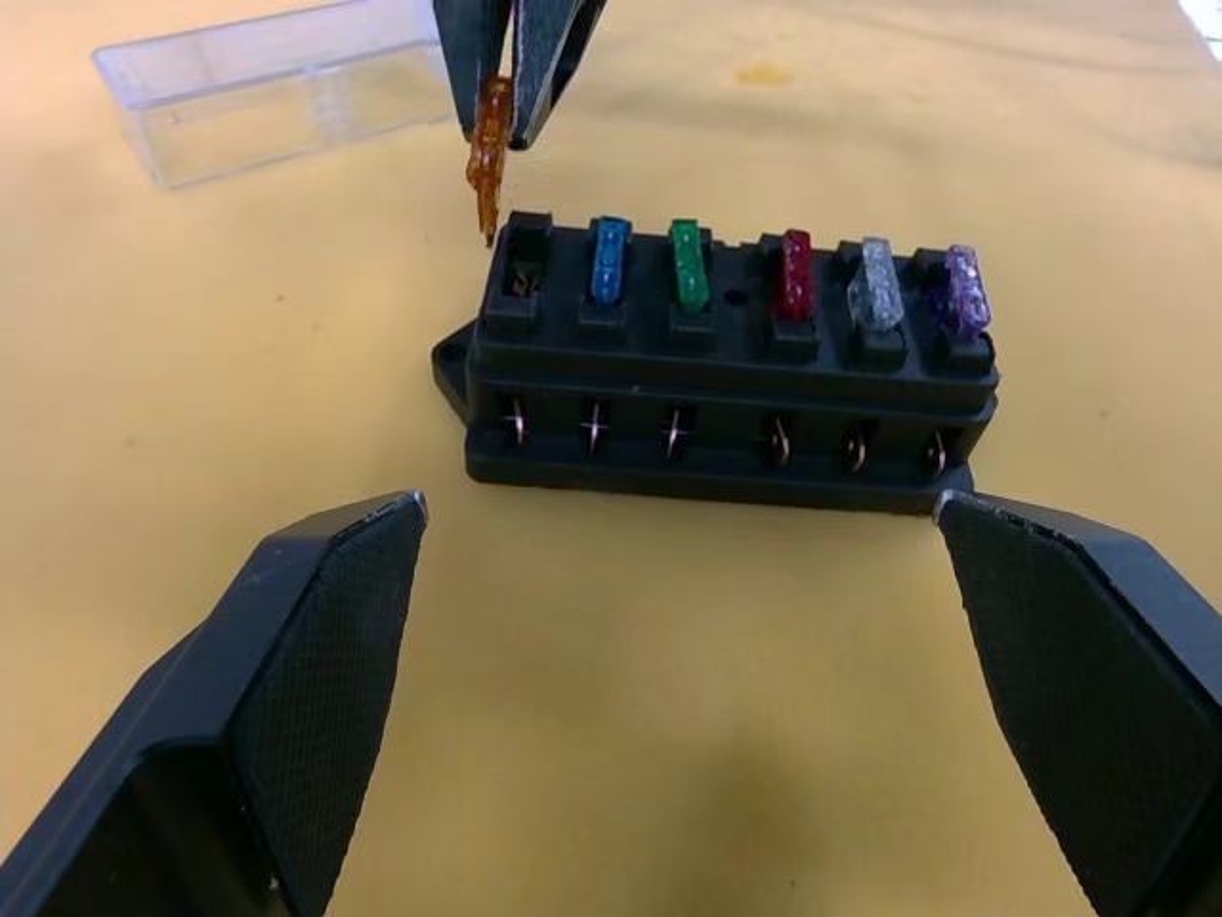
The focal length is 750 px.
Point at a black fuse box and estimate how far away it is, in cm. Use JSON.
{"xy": [634, 396], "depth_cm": 13.2}
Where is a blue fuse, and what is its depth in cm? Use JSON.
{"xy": [613, 230], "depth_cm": 13.9}
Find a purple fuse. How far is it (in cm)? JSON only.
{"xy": [965, 314], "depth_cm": 12.8}
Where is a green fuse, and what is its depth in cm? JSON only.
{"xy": [684, 230], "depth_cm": 13.9}
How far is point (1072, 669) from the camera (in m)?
0.071
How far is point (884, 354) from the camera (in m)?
0.127
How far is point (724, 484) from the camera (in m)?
0.139
